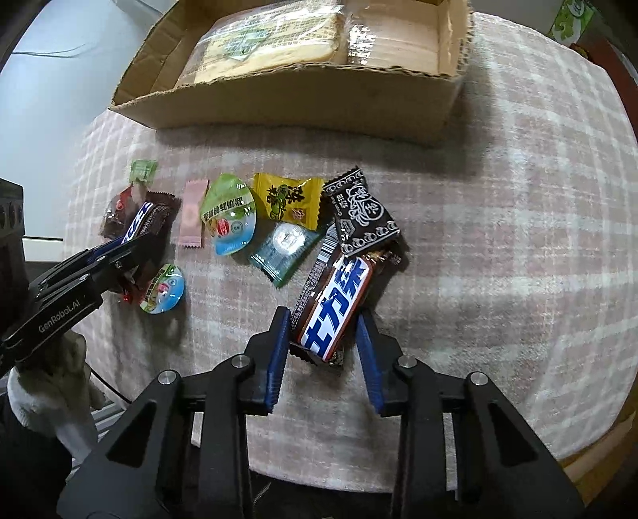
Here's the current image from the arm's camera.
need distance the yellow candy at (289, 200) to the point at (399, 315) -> approximately 82 mm
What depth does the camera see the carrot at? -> I can't answer that: there isn't a carrot in the photo.
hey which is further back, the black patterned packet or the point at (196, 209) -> the point at (196, 209)
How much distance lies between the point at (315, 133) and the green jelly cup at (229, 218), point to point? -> approximately 71 mm
